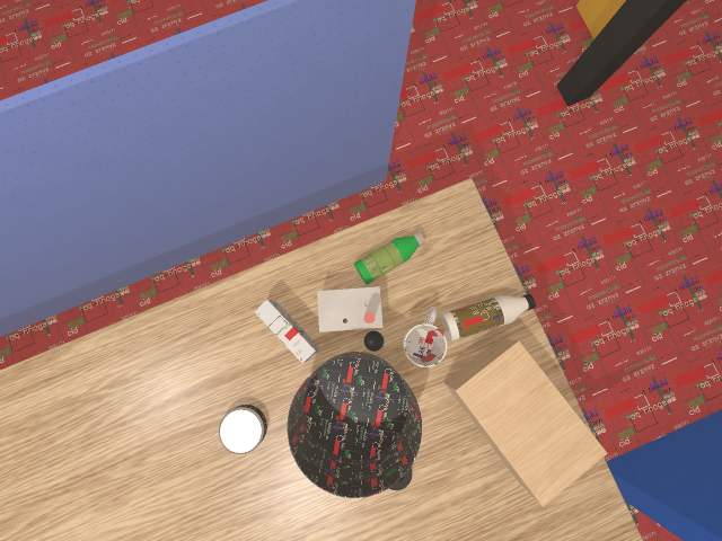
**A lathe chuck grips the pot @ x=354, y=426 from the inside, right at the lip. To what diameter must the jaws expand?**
20.7 cm

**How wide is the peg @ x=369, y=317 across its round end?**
1.9 cm

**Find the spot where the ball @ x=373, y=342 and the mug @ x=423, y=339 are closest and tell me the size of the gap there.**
3.6 cm

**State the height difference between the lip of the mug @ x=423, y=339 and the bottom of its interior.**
8.7 cm

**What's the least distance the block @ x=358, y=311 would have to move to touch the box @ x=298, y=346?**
2.7 cm

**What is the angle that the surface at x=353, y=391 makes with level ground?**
0 deg

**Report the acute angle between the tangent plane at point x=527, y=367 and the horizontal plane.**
0 deg

